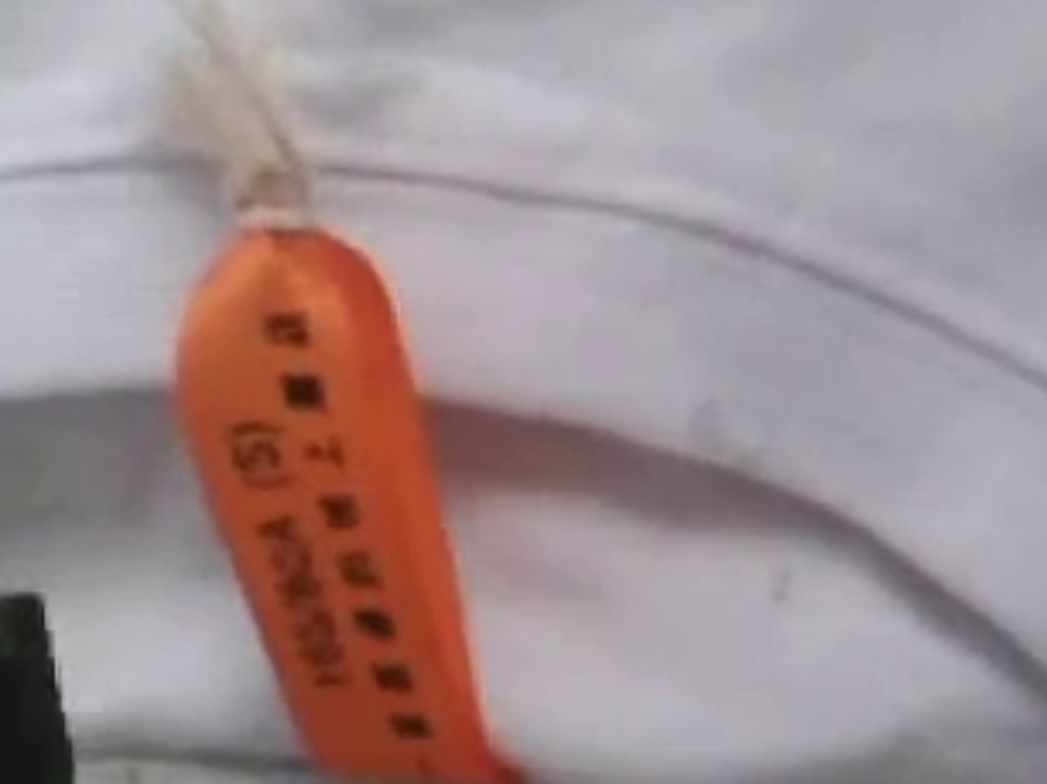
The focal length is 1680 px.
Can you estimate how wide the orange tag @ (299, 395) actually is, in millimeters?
~16 mm

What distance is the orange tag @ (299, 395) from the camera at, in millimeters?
~122 mm

